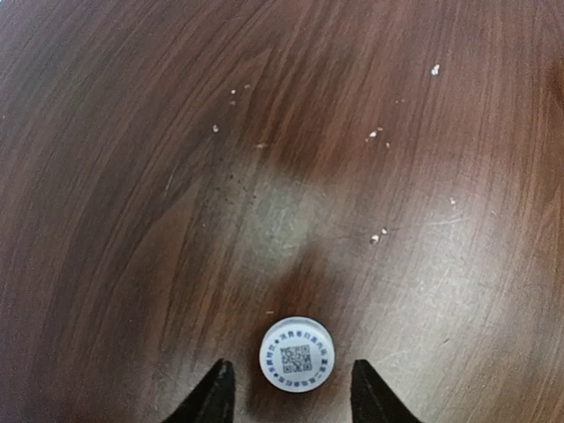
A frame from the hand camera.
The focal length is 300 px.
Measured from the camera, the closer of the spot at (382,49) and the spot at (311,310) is the spot at (311,310).
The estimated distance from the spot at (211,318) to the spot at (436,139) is 13.6 cm.
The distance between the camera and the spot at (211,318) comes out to 12.1 cm.
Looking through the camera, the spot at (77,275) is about 12.6 cm away.
